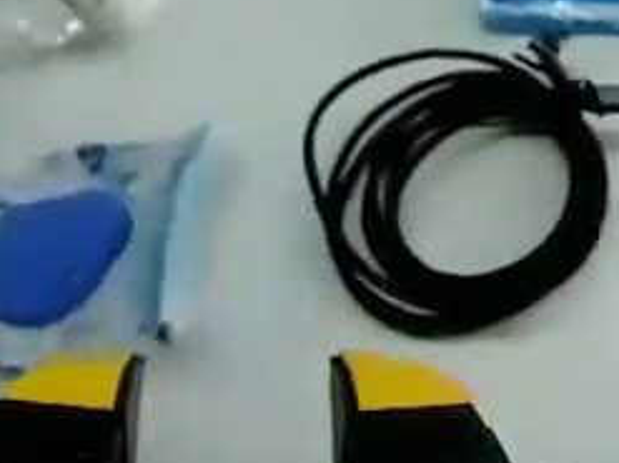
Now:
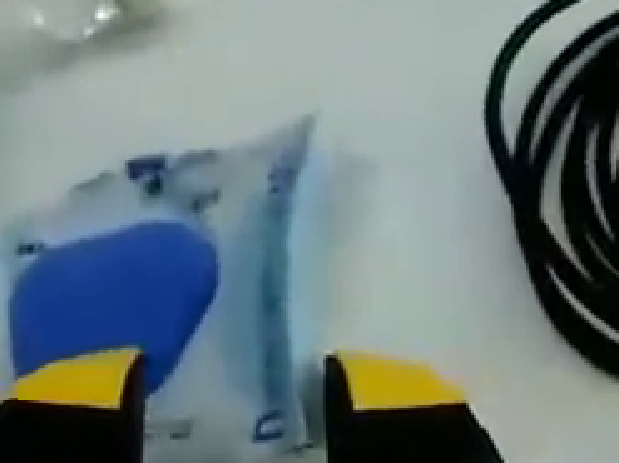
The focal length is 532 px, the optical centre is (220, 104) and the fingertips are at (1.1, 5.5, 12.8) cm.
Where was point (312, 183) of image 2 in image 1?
[200, 171]
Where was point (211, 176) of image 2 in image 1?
[135, 161]
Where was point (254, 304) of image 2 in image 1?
[150, 253]
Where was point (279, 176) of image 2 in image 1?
[179, 164]
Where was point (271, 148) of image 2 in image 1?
[179, 144]
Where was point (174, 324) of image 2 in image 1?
[94, 264]
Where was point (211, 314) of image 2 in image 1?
[121, 259]
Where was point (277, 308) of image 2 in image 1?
[163, 254]
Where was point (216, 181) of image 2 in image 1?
[138, 164]
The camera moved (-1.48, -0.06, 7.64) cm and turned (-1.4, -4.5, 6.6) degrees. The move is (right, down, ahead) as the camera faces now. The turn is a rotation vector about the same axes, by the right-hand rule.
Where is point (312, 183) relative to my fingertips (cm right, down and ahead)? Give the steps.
Same point in image 1: (200, 171)
Lens distortion: small
Corrected for the turn = (200, 171) rotated by (1.4, 4.5, -6.6) degrees = (249, 157)
Parallax in x = 249 - 312 = -63 px
Pixels from centre = 249 - 220 = 29 px
Depth = (focal length × move right - pixels from centre × move ahead) / parallax = (532 × (-1.48) - 29 × 7.64) / (-63) = (-787.36 - 221.56) / (-63) = -1008.92 / (-63) = 16.0 cm
Right of the camera = (x - centre x) × depth / focal length = (312 - 220) × 16.0 / 532 = 2.8 cm
Down from the camera = (y - centre y) × depth / focal length = (183 - 104) × 16.0 / 532 = 2.4 cm
From the fingertips = (right, down, depth) - fingertips = (2.8, 2.4, 16.0) - (1.1, 5.5, 12.8) = (1.7, -3.1, 3.2) cm
Between the fingers? no
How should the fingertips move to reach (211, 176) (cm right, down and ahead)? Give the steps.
Same point in image 1: (135, 161)
Lens distortion: small
Corrected for the turn = (135, 161) rotated by (1.4, 4.5, -6.6) degrees = (184, 154)
Parallax in x = 184 - 211 = -27 px
Pixels from centre = 184 - 220 = -36 px
Depth = (focal length × move right - pixels from centre × move ahead) / parallax = (532 × (-1.48) - (-36) × 7.64) / (-27) = (-787.36 - (-275.04)) / (-27) = -512.32 / (-27) = 19.0 cm
Right of the camera = (x - centre x) × depth / focal length = (211 - 220) × 19.0 / 532 = -0.3 cm
Down from the camera = (y - centre y) × depth / focal length = (176 - 104) × 19.0 / 532 = 2.6 cm
From the fingertips = (right, down, depth) - fingertips = (-0.3, 2.6, 19.0) - (1.1, 5.5, 12.8) = (-1.4, -2.9, 6.2) cm
Between the fingers? no
